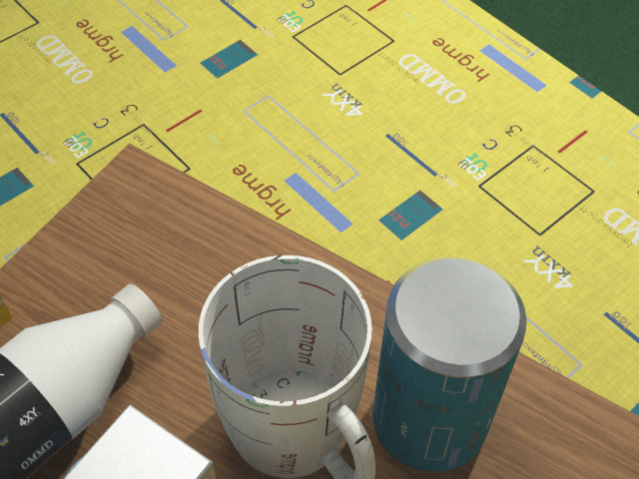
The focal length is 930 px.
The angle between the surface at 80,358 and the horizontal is 39°.
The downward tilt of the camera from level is 54°.
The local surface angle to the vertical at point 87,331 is 64°.
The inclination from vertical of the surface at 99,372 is 28°.
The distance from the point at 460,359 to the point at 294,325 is 125 mm.
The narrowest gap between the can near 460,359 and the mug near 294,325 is 6 mm.
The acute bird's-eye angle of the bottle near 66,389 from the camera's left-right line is 48°.
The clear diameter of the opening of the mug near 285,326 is 79 mm.
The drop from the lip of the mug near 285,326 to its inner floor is 106 mm.
